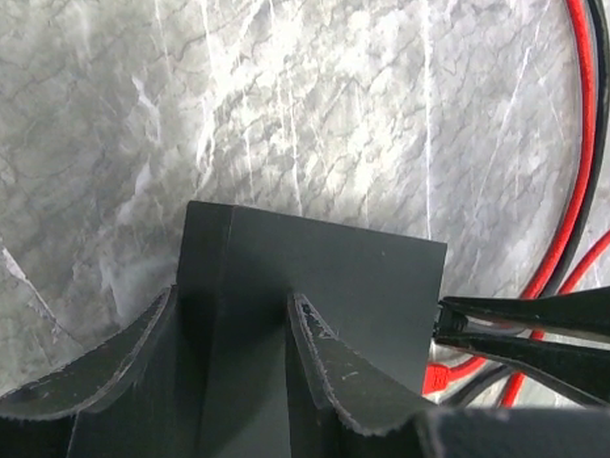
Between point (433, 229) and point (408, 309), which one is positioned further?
point (433, 229)

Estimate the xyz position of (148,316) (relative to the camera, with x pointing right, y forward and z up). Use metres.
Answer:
(-0.037, 0.118, -0.021)

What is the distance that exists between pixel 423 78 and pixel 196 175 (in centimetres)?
11.4

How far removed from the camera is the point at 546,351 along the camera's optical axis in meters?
0.184

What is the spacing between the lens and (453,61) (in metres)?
0.232

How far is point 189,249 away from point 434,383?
14.6cm

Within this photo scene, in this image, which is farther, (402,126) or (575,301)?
(402,126)

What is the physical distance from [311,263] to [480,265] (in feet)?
0.444

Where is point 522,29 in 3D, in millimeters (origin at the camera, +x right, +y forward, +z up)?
(107, 266, 99)

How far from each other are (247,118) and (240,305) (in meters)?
0.061

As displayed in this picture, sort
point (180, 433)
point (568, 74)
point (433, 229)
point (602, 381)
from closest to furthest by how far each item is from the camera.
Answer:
point (180, 433), point (602, 381), point (433, 229), point (568, 74)

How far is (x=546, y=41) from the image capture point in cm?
28.3

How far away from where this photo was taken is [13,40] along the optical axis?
118 millimetres

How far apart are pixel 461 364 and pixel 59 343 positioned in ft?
0.634

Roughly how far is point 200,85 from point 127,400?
0.100m

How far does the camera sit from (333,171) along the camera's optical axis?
7.54 inches

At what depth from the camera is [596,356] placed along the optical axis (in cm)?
17.2

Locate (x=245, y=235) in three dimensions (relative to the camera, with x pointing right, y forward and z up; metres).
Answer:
(-0.017, 0.143, -0.002)

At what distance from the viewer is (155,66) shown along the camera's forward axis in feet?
0.468

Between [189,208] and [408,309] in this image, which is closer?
[189,208]

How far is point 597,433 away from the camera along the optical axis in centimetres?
3.4

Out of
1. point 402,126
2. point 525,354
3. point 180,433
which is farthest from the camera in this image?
point 402,126

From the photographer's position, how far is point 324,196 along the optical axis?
0.623ft
